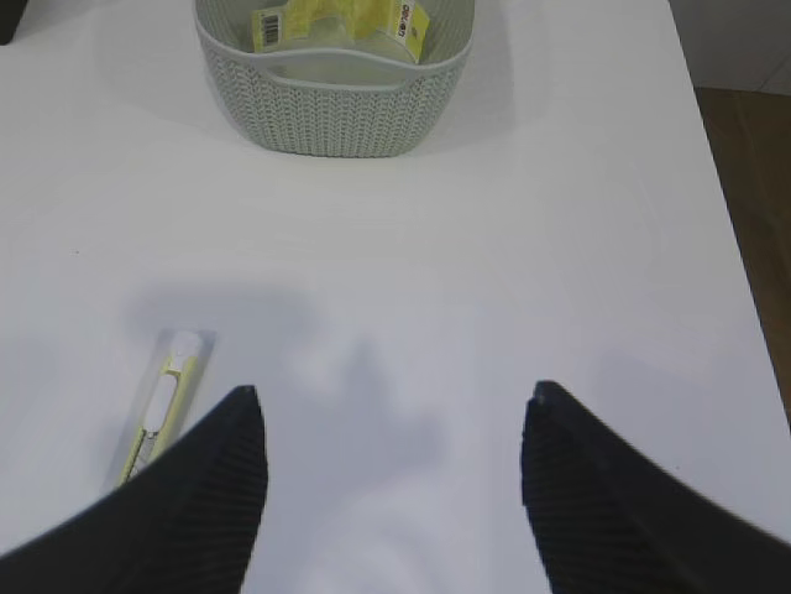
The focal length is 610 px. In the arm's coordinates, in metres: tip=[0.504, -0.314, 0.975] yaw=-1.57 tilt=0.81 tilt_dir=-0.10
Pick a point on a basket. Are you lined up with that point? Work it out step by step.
Basket: at (289, 114)
Going straight down, the gripper lands at: (346, 472)
Error right in the image ≈ -0.036 m
Error up in the image ≈ 0.188 m
Image right, in the arm's axes = (cos(yaw), sin(yaw)) = (cos(-1.57), sin(-1.57)) = (0.001, -1.000)
Image up, in the arm's axes = (-sin(yaw), cos(yaw)) = (1.000, 0.001)
Move = error right · image right + error up · image up = -0.036 · (0.001, -1.000) + 0.188 · (1.000, 0.001) = (0.188, 0.036) m
New position = tip + move = (0.504, -0.314) + (0.188, 0.036) = (0.692, -0.278) m
Distance to move = √(0.188² + 0.036²) = 0.191 m
Lined up (within 0.02 m)? 0.191 ≥ 0.02, so no
